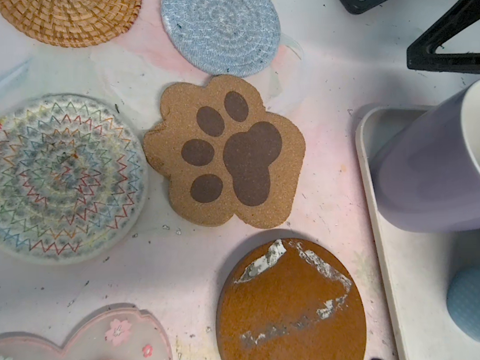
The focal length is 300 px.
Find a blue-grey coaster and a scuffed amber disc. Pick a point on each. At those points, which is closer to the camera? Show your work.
Blue-grey coaster: at (221, 11), depth ~ 25.5 cm
Scuffed amber disc: at (290, 325), depth ~ 20.2 cm
Compare the depths: 20.2 < 25.5
Closer: scuffed amber disc
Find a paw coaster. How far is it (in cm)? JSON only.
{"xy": [226, 151], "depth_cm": 22.5}
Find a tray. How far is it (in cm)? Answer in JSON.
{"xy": [409, 325], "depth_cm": 23.7}
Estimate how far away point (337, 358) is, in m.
0.206
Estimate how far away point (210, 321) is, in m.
0.199
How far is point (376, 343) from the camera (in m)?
0.228
